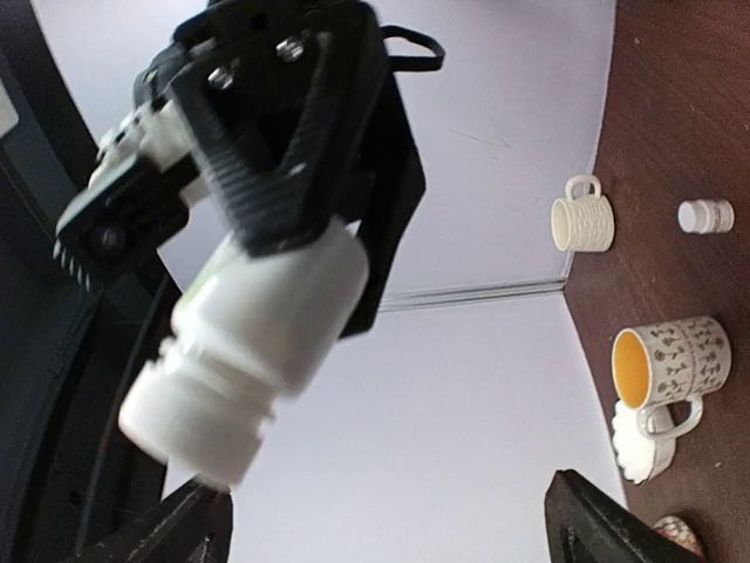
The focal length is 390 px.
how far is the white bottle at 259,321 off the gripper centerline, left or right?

2.3 centimeters left

